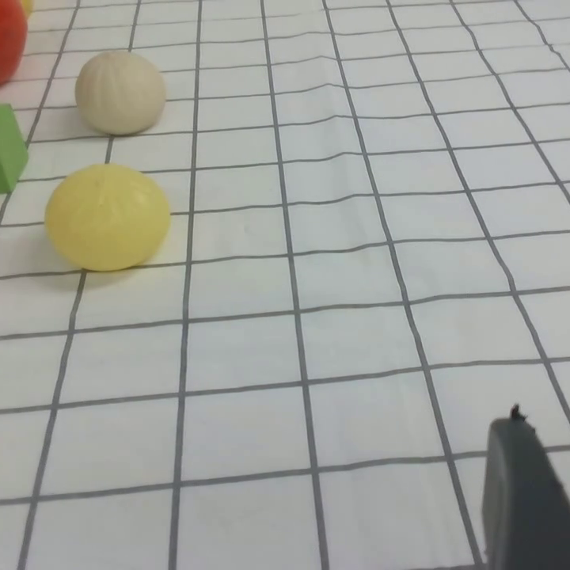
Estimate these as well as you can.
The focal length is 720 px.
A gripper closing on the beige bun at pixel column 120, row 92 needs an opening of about 5.2 cm.
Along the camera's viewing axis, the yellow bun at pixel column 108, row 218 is 31.6 cm out.
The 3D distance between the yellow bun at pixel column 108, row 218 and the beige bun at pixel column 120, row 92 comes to 12.7 cm.
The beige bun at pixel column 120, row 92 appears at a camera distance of 41.1 cm.
